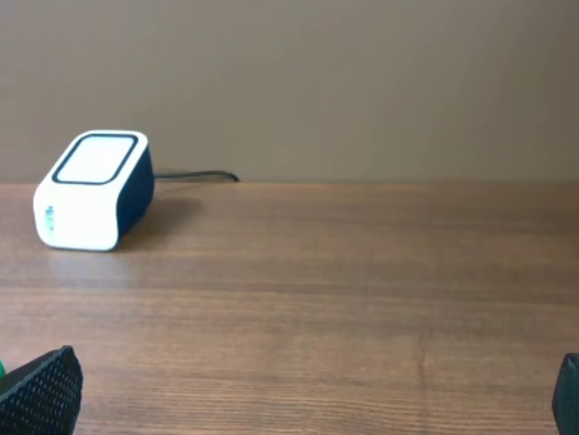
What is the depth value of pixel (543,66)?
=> Approx. 54.5 centimeters.
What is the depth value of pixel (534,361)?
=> Approx. 34.4 centimeters.
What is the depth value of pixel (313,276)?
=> Approx. 45.0 centimeters.
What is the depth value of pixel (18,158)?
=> Approx. 66.4 centimeters.
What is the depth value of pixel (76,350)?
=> Approx. 38.0 centimeters.
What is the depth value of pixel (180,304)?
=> Approx. 42.4 centimeters.
